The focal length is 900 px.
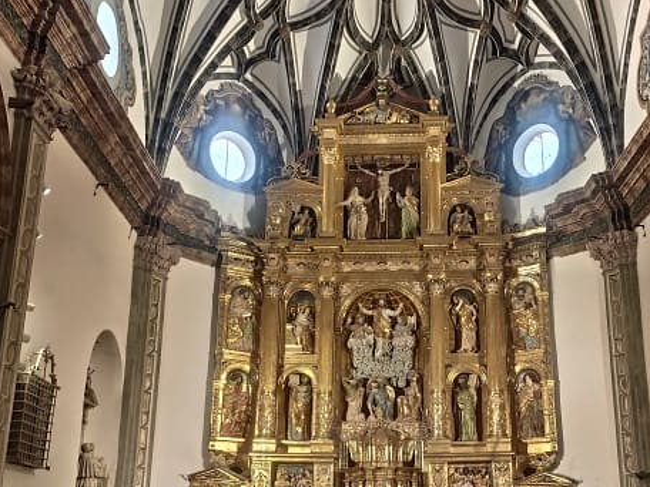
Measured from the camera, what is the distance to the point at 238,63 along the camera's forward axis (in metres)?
21.0

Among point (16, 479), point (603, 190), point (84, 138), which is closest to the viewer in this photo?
point (16, 479)

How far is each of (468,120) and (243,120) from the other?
17.8 feet

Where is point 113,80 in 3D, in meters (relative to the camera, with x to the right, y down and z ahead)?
(-3.87, -2.98, 16.64)

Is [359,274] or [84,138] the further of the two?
[359,274]

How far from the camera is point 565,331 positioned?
18630 millimetres

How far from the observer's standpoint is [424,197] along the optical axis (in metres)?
20.4

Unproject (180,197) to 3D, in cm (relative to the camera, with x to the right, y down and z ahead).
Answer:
(-300, -96, 1875)

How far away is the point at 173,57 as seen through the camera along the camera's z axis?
60.9 feet

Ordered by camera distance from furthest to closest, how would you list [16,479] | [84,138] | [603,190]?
[603,190]
[84,138]
[16,479]

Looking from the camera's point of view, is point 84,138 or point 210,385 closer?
point 84,138

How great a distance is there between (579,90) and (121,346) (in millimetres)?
10747

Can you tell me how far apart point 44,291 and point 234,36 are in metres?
8.98

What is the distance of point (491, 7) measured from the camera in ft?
66.8

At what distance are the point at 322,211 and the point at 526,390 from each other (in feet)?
19.8

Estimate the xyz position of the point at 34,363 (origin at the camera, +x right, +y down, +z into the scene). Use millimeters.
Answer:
(-4040, 1683, 12606)

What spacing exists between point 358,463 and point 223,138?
8.37 m

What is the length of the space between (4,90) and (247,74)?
10.1 meters

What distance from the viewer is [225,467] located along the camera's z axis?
18.2m

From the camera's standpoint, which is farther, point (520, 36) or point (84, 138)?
point (520, 36)

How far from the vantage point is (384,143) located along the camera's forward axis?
68.3 feet

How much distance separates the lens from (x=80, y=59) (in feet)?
44.6

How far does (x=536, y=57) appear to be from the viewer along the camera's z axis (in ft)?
67.7
